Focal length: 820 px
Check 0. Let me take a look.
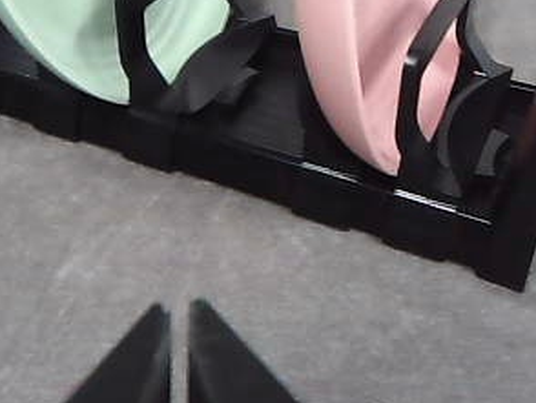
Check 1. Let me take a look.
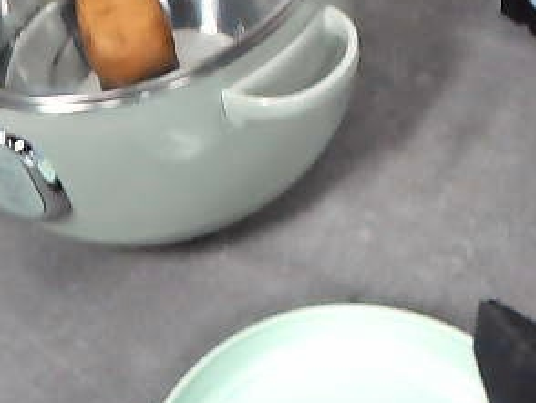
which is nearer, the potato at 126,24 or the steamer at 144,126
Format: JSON {"estimate": "steamer"}
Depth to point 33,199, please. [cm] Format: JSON {"estimate_cm": 41.2}
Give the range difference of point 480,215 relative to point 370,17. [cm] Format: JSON {"estimate_cm": -9.7}
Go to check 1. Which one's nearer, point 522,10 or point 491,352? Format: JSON {"estimate": "point 491,352"}
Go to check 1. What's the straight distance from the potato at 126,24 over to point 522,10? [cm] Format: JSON {"estimate_cm": 24.9}
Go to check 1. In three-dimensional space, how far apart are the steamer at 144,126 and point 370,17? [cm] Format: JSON {"estimate_cm": 24.2}
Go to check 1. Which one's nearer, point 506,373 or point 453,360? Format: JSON {"estimate": "point 506,373"}
